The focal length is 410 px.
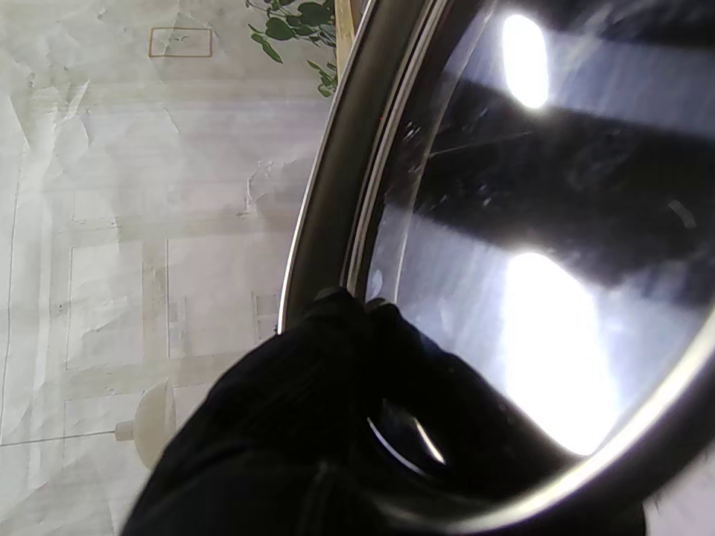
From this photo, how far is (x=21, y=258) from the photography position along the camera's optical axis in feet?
2.375

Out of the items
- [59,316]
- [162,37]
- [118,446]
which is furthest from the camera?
[162,37]

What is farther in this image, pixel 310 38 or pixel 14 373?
pixel 310 38

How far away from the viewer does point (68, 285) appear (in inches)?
28.07

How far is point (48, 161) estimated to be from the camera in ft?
2.549

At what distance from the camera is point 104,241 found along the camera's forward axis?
29.01 inches

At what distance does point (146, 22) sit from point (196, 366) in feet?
2.490

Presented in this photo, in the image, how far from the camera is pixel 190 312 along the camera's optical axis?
0.714 m

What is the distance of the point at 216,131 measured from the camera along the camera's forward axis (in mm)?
830

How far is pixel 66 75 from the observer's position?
844 millimetres

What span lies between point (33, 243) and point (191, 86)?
42.5 centimetres

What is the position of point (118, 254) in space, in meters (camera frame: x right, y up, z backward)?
(-0.426, 0.024, -0.731)

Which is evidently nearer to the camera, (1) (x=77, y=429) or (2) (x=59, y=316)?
(1) (x=77, y=429)

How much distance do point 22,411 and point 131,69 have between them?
0.680 meters

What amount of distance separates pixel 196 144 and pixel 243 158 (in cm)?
9.5

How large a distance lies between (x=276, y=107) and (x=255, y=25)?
9.31 inches

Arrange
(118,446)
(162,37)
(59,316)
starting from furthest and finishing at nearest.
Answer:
(162,37) > (59,316) > (118,446)

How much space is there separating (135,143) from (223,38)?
32.1 cm

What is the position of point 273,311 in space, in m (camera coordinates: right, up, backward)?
(-0.150, -0.079, -0.732)

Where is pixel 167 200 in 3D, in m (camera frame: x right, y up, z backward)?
(-0.355, 0.125, -0.769)

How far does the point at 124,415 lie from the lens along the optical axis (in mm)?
659

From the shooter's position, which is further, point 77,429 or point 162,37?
point 162,37

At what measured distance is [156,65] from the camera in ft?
2.860
